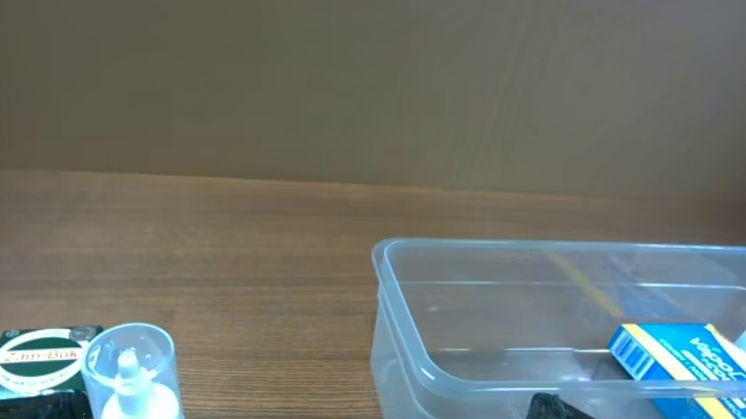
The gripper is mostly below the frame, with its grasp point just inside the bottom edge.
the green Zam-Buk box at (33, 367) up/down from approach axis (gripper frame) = down 11.4 centimeters
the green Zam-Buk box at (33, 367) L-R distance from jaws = left 17.0 centimeters
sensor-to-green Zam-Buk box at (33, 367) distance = 28.1 centimeters
